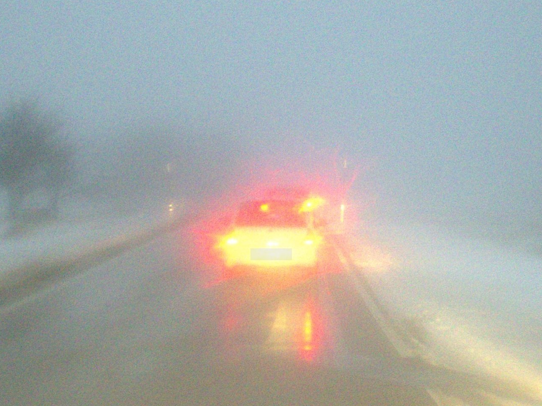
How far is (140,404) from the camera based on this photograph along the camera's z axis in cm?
1014

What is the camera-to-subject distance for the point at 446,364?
512 inches

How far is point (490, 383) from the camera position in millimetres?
11360

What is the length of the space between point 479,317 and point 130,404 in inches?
280

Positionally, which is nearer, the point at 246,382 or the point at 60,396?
the point at 60,396

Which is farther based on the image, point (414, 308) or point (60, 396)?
point (414, 308)

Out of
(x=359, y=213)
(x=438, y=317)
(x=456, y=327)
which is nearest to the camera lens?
(x=456, y=327)

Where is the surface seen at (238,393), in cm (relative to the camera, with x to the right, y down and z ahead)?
(-24, 142, 1090)

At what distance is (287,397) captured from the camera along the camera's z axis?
419 inches

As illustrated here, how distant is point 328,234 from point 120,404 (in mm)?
14011

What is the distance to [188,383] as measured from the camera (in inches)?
443

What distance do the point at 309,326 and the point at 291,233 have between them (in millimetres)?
1539

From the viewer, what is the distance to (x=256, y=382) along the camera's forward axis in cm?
1143

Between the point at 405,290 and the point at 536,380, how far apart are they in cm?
1157

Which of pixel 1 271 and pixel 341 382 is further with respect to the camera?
pixel 1 271

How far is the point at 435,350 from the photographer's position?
13.8m

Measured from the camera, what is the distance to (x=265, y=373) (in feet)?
39.4

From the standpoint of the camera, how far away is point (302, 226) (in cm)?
2374

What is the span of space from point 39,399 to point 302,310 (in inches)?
528

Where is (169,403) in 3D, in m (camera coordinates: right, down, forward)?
(-0.71, 1.40, 10.20)

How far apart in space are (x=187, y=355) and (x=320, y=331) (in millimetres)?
10548

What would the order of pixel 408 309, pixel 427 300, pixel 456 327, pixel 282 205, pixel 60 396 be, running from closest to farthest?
pixel 60 396 → pixel 456 327 → pixel 408 309 → pixel 427 300 → pixel 282 205

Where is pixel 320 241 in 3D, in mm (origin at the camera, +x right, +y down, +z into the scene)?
(821, 622, 23805)
